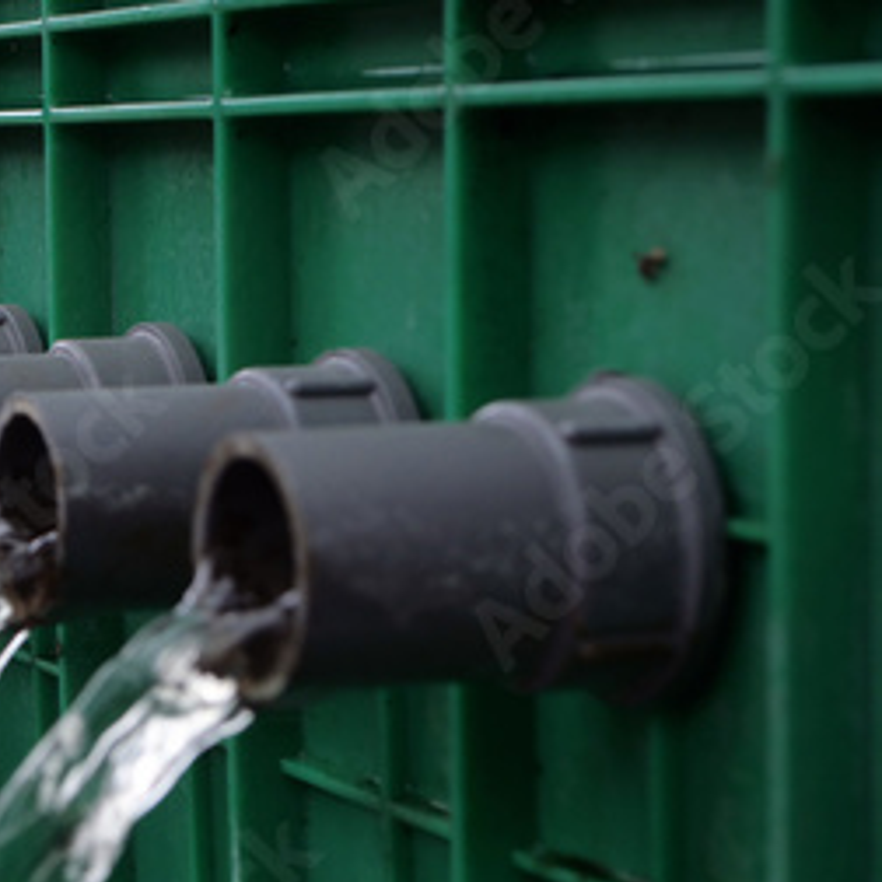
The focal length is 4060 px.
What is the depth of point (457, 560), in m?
0.820
